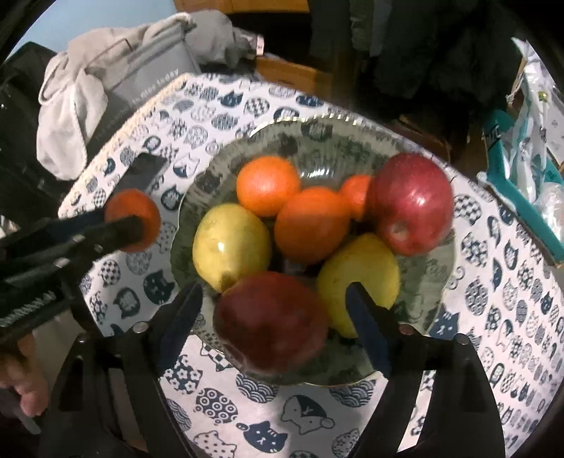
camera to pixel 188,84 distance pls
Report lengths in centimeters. 33.2 centimetres
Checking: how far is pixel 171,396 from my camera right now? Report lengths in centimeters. 14.7 centimetres
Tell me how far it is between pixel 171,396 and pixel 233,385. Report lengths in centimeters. 6.6 centimetres
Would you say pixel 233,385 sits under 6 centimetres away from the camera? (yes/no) no
